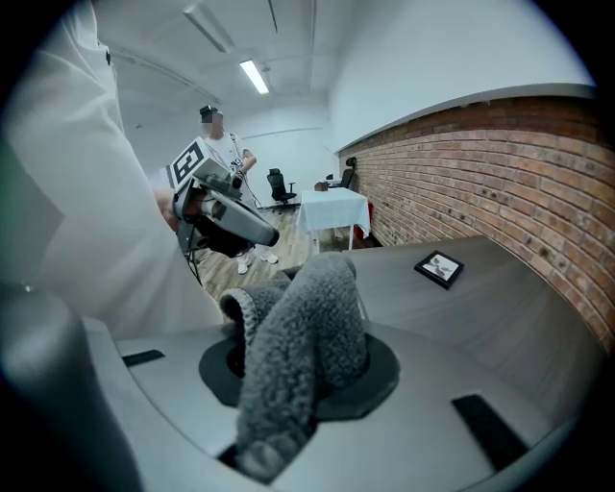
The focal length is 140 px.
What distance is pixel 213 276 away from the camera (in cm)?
165.4

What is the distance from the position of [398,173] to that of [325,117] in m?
3.248

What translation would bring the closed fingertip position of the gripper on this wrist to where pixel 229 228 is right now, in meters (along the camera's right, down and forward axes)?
(-0.084, -0.071, 0.057)

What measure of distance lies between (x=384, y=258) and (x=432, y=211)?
33.61 inches

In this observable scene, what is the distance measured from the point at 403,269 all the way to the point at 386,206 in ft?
4.754

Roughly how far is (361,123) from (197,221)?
228.2 cm

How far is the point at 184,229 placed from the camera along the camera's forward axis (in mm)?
176

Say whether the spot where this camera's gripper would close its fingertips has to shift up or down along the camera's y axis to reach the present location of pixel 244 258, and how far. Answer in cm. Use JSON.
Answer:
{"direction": "down", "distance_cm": 14.4}

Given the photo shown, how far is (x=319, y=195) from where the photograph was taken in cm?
155.7

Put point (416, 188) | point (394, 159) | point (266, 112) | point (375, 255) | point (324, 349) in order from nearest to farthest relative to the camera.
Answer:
1. point (324, 349)
2. point (375, 255)
3. point (416, 188)
4. point (394, 159)
5. point (266, 112)

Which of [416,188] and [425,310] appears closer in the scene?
[425,310]

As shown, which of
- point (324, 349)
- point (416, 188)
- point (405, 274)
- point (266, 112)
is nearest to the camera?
point (324, 349)

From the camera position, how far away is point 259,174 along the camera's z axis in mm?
3821

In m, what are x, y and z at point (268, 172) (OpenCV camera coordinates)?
(-1.021, -1.993, 3.804)

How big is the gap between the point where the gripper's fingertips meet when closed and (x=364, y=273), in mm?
345

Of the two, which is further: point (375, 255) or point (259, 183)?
point (259, 183)

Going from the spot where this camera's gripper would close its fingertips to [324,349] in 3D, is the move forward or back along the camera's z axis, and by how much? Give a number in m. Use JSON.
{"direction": "back", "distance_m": 0.041}

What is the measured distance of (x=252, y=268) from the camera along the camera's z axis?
1.750 metres

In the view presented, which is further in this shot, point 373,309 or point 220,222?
point 373,309

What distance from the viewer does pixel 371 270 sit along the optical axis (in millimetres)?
406

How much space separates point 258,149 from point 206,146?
433.4 centimetres

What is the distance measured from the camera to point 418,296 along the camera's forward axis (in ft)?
0.959

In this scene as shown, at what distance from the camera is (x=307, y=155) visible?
3582 millimetres

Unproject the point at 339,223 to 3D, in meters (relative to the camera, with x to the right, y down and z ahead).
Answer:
(0.338, -0.193, 1.387)

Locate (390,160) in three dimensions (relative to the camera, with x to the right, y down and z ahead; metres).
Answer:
(0.930, -0.894, 1.326)

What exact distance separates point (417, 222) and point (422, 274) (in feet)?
3.200

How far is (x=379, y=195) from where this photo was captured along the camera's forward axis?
1.717m
